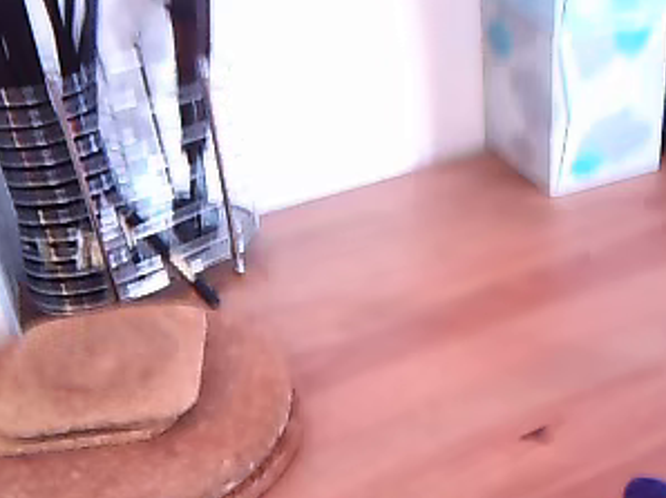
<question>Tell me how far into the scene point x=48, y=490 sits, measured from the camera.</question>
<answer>0.492 meters, roughly.</answer>
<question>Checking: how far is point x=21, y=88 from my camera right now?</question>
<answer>About 0.605 meters from the camera.</answer>
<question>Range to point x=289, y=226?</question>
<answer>Estimated at 0.772 meters.</answer>
